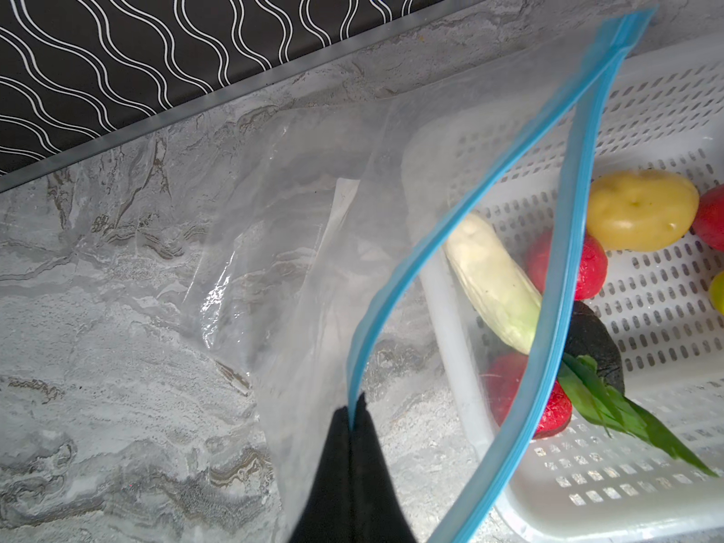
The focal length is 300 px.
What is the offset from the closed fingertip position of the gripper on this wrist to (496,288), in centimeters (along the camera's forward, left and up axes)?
(15.6, -11.2, 3.3)

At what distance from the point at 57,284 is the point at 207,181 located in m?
0.208

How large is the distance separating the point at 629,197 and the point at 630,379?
151 mm

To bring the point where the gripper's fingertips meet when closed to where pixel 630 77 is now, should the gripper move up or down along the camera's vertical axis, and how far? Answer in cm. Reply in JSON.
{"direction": "up", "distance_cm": 17.4}

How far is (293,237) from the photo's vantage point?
0.328 m

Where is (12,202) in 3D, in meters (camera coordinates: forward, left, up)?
(0.366, 0.439, 0.081)

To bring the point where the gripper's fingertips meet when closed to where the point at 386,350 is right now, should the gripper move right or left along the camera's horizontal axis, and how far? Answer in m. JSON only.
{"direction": "right", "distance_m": 0.026}

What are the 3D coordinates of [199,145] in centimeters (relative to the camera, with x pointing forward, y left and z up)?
(35.2, 19.5, 14.2)

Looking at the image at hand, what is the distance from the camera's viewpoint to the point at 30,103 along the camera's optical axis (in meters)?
0.326

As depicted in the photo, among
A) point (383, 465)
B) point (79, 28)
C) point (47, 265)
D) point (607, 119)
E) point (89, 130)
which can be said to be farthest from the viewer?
point (89, 130)

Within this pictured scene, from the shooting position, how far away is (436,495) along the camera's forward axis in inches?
11.37

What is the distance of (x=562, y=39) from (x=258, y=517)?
0.560m

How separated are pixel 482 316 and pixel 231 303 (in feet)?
0.828

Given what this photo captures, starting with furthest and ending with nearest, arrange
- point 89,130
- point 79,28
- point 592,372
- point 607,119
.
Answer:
point 89,130 → point 79,28 → point 607,119 → point 592,372

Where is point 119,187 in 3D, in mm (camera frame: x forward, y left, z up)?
(354, 293, 95)

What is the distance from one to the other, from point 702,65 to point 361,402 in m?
0.326

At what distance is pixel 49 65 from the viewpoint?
11.71 inches

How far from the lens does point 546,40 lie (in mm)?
329

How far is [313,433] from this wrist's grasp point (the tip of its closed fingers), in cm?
23.4

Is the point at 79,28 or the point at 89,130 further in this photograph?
the point at 89,130

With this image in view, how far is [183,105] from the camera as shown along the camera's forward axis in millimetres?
379

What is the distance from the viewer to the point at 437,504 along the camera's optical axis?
28.8cm

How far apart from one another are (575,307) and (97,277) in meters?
0.490

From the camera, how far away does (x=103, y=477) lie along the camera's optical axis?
0.317 m

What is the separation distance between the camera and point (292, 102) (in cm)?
34.8

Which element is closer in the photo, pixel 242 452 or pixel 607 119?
pixel 607 119

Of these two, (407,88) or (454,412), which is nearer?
(454,412)
